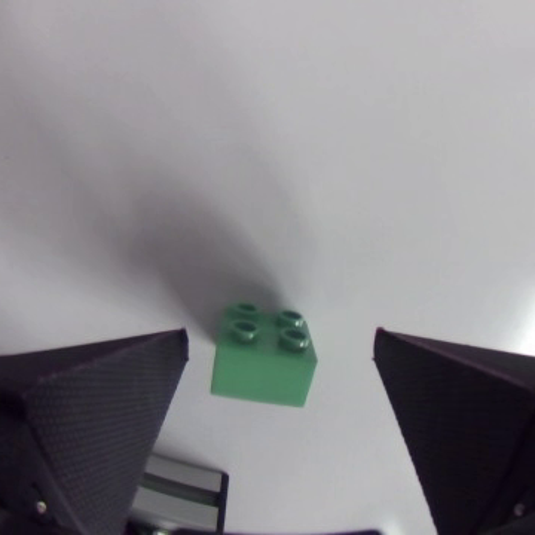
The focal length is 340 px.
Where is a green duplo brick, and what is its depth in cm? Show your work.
Location: (263, 354)
Edge pixels: (215, 346), (315, 363)
Size in pixels = sqrt((315 - 215)^2 + (363 - 346)^2) = 101 px
True size: about 3.0 cm
Distance = focal length * true size / size in pixels = 340 * 3.0 / 101 = 10.1 cm
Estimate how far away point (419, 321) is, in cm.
13.5
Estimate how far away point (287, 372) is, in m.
0.10
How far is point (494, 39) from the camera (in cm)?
10.8
